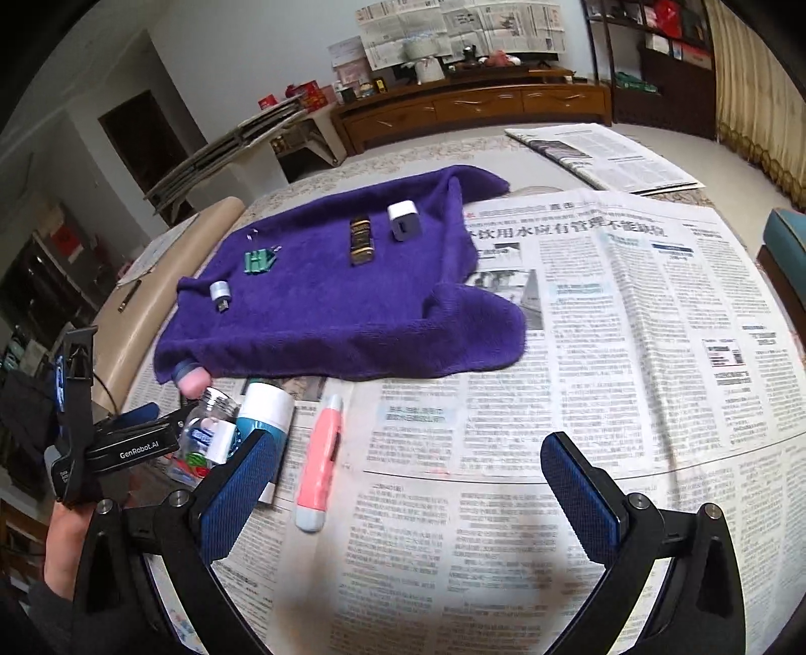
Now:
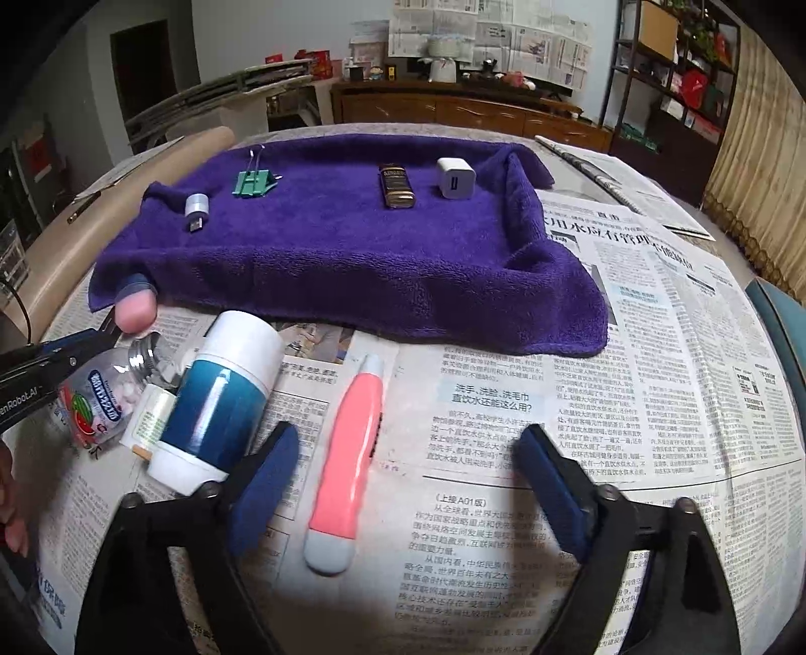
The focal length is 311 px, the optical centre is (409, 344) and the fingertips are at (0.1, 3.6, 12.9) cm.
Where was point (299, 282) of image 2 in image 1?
[285, 353]
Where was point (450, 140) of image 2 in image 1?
[401, 181]
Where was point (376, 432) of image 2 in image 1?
[335, 445]
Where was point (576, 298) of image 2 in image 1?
[484, 321]
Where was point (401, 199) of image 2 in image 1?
[362, 256]
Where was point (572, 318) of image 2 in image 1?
[485, 338]
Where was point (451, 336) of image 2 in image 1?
[386, 372]
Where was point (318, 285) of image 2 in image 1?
[295, 354]
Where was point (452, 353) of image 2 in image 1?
[388, 384]
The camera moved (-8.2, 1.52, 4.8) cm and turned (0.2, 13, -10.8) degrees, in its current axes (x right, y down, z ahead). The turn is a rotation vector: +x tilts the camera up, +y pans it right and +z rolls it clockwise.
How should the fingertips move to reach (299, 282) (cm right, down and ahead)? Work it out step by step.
In image 1: (285, 353)
Lens distortion: small
Without the rotation = (285, 353) rotated by (-0.2, -13, 10.8) degrees = (194, 322)
Parallax in x = 194 - 299 = -105 px
Pixels from centre = 194 - 409 = -215 px
Depth = (focal length · move right - pixels from centre · move ahead) / parallax = (311 · (-8.2) - (-215) · 4.8) / (-105) = (-2550.2 - (-1032)) / (-105) = -1518.2 / (-105) = 14.5 cm
Right of the camera ≈ -5.4 cm
Down from the camera ≈ -3.1 cm
Offset = (right, down, depth) - fingertips = (-5.4, -3.1, 14.5) - (0.1, 3.6, 12.9) = (-5.5, -6.7, 1.6) cm
Between the fingers? no
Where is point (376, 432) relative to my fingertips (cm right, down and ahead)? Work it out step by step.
In image 1: (335, 445)
Lens distortion: small
Without the rotation = (335, 445) rotated by (-0.2, -13, 10.8) degrees = (235, 431)
Parallax in x = 235 - 376 = -141 px
Pixels from centre = 235 - 409 = -174 px
Depth = (focal length · move right - pixels from centre · move ahead) / parallax = (311 · (-8.2) - (-174) · 4.8) / (-141) = (-2550.2 - (-835.2)) / (-141) = -1715 / (-141) = 12.2 cm
Right of the camera = (x - centre x) · depth / focal length = (376 - 409) · 12.2 / 311 = -1.3 cm
Down from the camera = (y - centre y) · depth / focal length = (432 - 344) · 12.2 / 311 = 3.5 cm
Offset = (right, down, depth) - fingertips = (-1.3, 3.5, 12.2) - (0.1, 3.6, 12.9) = (-1.4, -0.1, -0.7) cm
Between the fingers? yes
